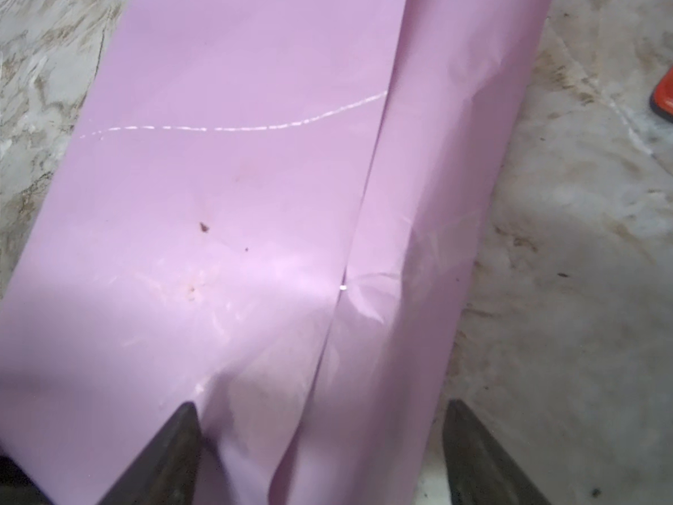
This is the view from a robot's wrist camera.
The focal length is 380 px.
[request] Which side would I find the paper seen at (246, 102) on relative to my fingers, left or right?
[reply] Left.
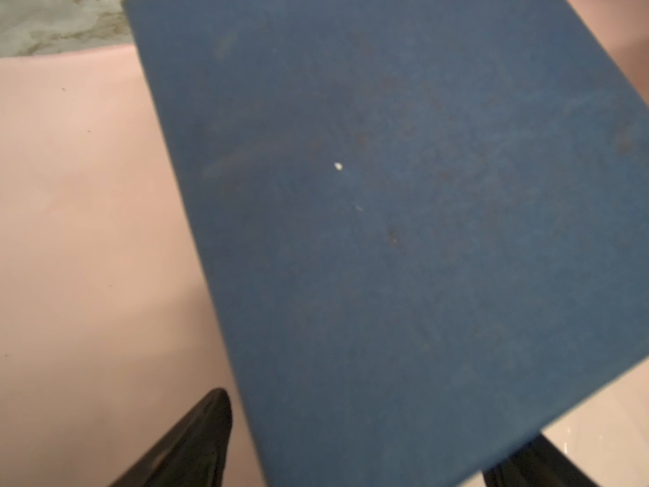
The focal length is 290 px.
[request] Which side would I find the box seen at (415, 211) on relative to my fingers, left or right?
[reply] Right.
